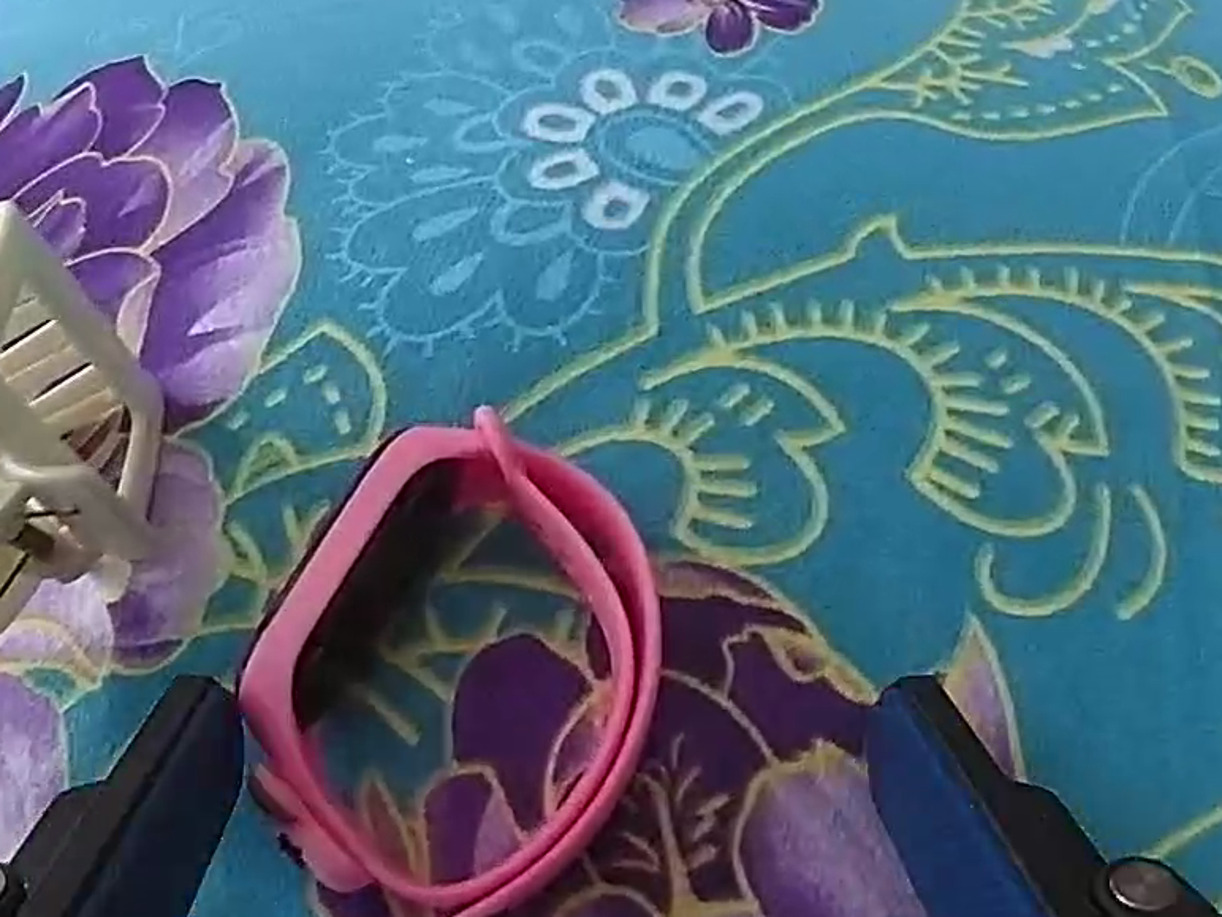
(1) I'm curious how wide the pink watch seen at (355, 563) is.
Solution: 4.7 cm
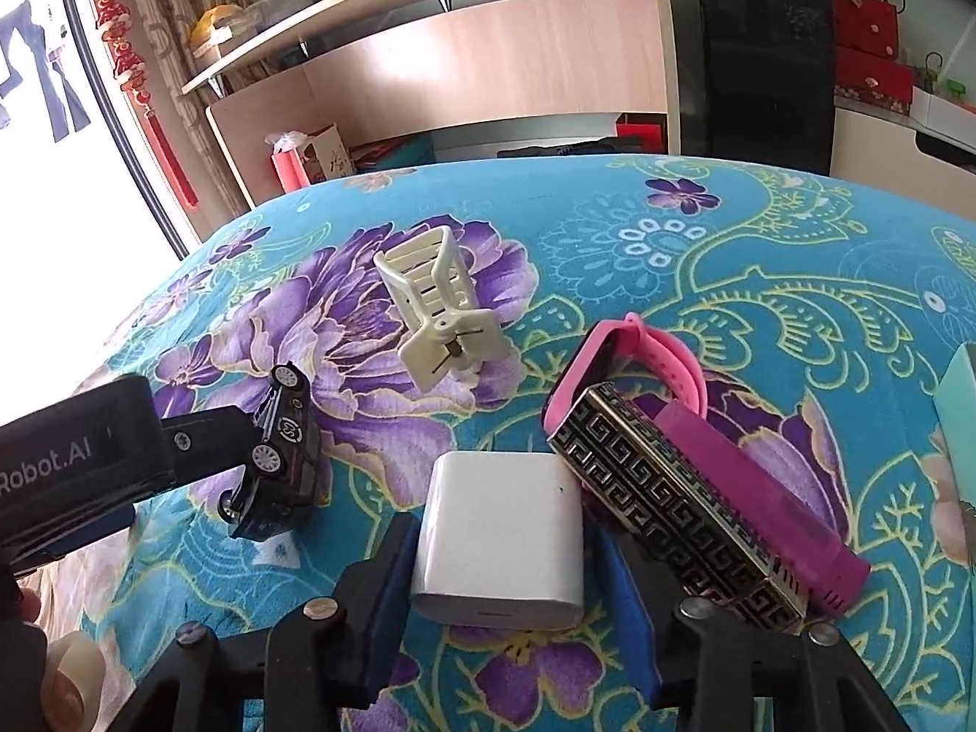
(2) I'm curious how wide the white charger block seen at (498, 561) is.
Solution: 3.9 cm
